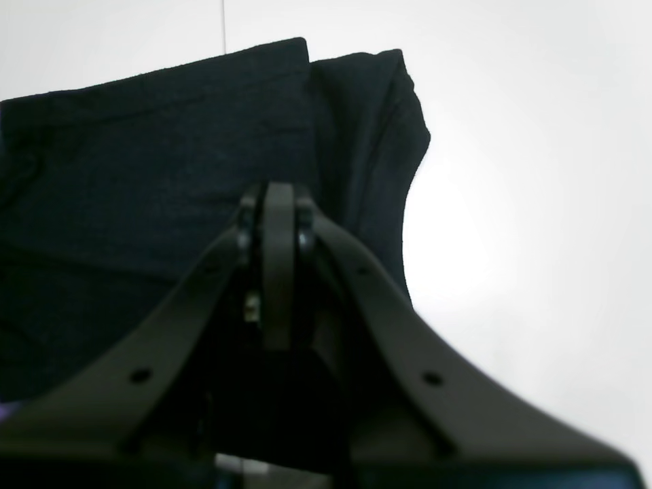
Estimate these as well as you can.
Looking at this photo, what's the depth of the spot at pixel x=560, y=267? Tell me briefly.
Roughly 191 millimeters.
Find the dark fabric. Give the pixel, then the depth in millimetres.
x=155, y=169, 192 millimeters
